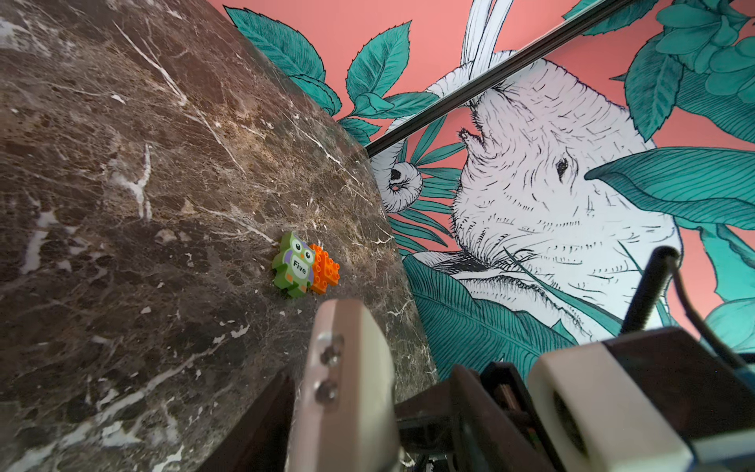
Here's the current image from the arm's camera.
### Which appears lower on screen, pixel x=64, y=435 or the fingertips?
pixel x=64, y=435

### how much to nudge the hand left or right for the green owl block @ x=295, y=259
left: 3.5 inches

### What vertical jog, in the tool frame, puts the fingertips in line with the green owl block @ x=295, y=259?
down: 3.7 inches

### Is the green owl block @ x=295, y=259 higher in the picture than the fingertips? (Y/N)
Y

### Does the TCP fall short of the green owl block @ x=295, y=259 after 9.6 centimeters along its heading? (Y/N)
Y

